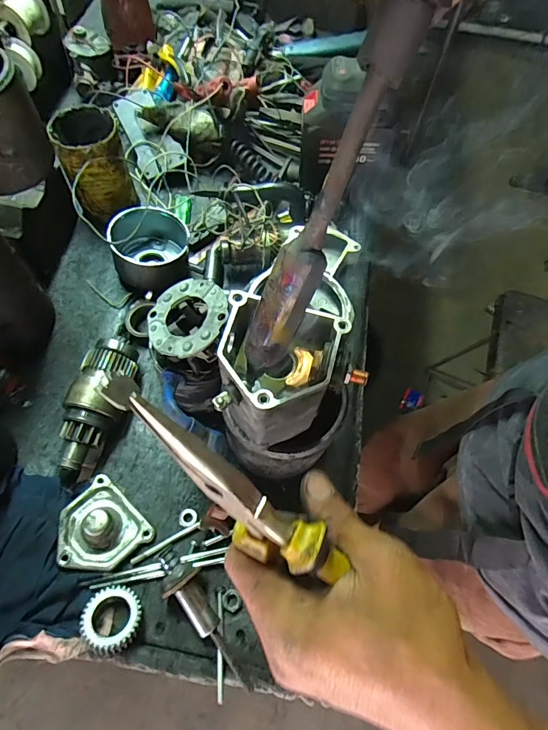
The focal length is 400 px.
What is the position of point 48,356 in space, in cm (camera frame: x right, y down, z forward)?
(-25.6, -0.9, 45.6)

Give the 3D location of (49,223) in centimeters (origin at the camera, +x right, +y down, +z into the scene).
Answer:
(-28.5, -17.9, 51.0)

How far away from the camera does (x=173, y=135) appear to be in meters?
0.561

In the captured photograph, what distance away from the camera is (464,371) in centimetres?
141.7

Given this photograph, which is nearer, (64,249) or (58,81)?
(64,249)

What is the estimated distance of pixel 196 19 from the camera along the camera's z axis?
2.291 ft

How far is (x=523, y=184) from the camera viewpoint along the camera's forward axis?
1982mm

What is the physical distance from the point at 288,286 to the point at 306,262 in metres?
0.015

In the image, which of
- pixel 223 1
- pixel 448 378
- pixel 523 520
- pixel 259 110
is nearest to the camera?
pixel 523 520

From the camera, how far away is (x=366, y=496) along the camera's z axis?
102.3 centimetres

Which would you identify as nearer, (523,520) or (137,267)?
(523,520)

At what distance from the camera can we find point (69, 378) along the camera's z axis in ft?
1.459

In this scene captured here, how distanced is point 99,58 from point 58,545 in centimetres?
69.6

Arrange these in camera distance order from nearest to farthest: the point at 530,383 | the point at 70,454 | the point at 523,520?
the point at 523,520
the point at 70,454
the point at 530,383

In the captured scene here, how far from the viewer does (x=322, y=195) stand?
18.3cm

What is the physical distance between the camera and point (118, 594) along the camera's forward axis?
13.74 inches

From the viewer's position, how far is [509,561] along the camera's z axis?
0.352 m

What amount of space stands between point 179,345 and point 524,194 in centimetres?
225.9

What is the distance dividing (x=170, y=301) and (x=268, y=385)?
150 millimetres

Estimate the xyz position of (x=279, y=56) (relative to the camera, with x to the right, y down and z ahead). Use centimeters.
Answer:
(0.9, -51.3, 66.9)

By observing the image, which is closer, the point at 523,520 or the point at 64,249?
the point at 523,520

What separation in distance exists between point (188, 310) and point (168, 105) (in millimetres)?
348

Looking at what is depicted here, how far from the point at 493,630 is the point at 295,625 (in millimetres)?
358
